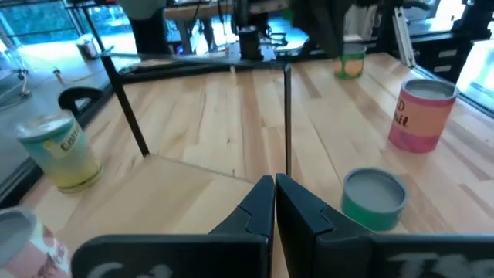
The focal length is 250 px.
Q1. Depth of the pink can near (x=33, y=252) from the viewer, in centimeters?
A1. 17.7 cm

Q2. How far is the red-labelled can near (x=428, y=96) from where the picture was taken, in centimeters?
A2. 32.9 cm

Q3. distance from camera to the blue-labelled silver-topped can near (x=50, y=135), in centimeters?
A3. 31.1 cm

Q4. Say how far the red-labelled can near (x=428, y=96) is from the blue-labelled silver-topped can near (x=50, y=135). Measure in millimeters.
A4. 491 mm

